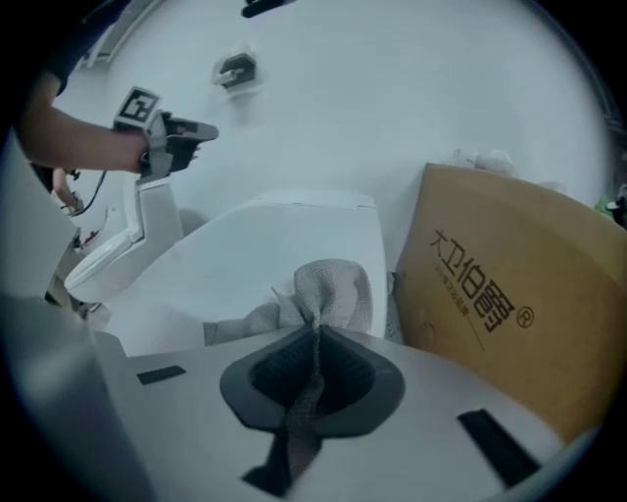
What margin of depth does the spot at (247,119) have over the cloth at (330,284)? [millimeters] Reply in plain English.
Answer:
The front-to-back separation from the cloth at (330,284) back to the spot at (247,119) is 398 millimetres.
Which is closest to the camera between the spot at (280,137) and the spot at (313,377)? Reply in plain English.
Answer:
Of the spot at (280,137) and the spot at (313,377), the camera is closer to the spot at (313,377).
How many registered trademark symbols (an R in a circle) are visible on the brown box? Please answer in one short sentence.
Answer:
There is one registered trademark symbol visible on the box.
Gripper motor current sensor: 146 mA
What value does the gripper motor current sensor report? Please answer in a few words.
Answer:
146 mA
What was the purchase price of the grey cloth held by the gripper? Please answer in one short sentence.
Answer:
The price of the cloth cannot be determined from the photo.
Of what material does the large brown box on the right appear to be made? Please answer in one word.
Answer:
Cardboard
